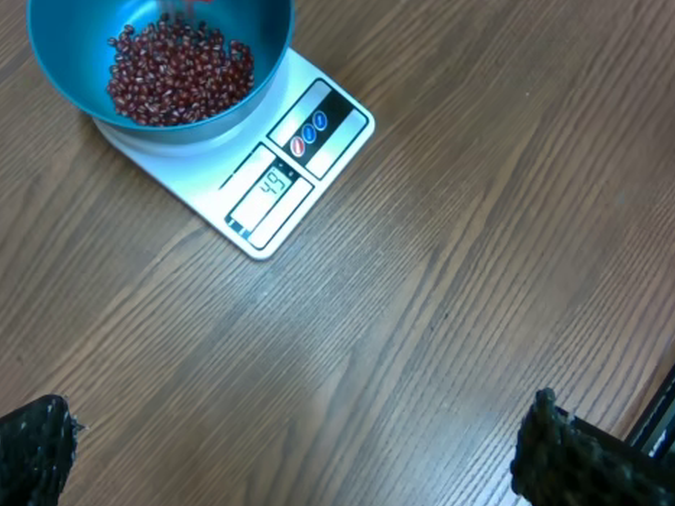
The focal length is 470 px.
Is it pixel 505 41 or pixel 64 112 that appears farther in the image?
pixel 505 41

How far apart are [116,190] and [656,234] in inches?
17.80

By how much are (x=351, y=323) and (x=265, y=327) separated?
0.222ft

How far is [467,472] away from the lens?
0.360 meters

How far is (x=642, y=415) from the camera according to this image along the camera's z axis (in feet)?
1.266

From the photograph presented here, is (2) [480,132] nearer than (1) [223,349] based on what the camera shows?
No

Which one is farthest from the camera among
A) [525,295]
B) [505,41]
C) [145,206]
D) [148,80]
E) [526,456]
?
[505,41]

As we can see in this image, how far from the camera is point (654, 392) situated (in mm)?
390

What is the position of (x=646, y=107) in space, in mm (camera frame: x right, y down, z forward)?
(276, -130, 440)

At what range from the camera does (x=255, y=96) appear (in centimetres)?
28.6

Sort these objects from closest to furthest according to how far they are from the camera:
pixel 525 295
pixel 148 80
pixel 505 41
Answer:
pixel 148 80 → pixel 525 295 → pixel 505 41

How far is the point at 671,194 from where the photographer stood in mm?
426

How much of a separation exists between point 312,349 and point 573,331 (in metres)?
0.211

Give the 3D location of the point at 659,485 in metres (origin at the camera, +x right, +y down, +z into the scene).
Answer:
(0.043, 0.031, 0.065)

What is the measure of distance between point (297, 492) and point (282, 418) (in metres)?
0.053

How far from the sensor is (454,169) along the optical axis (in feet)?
1.329

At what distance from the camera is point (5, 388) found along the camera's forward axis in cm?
32.5

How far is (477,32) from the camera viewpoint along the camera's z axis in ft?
1.423

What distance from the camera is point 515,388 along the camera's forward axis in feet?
1.236

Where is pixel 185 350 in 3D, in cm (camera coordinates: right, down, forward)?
(-11.6, 7.4, 34.8)

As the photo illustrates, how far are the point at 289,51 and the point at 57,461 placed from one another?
35.8 centimetres

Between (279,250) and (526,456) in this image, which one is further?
(279,250)

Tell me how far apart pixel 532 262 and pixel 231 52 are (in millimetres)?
291
